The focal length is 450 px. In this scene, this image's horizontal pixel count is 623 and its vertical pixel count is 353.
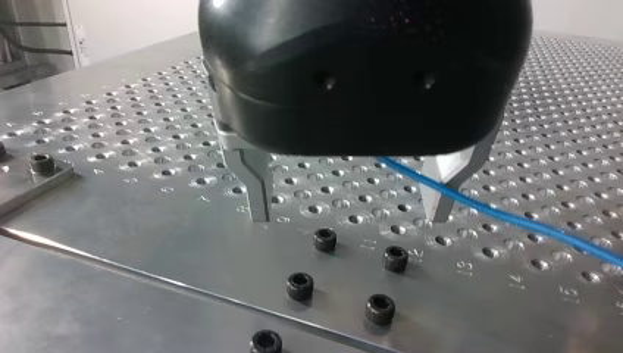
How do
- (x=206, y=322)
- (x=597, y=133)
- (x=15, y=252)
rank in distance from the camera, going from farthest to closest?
(x=597, y=133) > (x=15, y=252) > (x=206, y=322)

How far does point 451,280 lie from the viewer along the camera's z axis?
17.6 cm

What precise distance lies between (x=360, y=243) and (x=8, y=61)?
2150 millimetres

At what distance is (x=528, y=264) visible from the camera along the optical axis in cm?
18.9

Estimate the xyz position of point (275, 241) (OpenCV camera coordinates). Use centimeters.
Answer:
(-1.7, 2.2, 18.8)

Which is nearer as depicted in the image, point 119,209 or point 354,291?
point 354,291

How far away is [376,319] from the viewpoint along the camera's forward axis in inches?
6.00

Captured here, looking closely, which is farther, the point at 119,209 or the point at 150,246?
the point at 119,209

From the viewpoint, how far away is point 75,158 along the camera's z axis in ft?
0.772

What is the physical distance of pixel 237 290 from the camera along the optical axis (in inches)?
6.37

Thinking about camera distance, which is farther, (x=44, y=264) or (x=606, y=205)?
(x=606, y=205)

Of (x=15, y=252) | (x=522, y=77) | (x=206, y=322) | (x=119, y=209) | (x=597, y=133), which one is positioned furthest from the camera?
(x=522, y=77)

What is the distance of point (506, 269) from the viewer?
0.605 feet

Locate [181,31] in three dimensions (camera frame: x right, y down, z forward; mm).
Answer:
(-424, -498, 1407)

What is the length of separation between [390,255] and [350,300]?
0.027m

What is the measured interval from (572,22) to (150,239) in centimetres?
118.5

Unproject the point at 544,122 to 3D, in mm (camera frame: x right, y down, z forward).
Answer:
(173, -51, 340)

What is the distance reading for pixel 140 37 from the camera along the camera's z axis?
1.466 m

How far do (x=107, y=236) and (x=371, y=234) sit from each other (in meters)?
0.110

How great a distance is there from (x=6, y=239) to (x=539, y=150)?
0.299 meters

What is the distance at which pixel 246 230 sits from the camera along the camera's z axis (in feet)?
0.635

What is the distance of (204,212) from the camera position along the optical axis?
203 millimetres
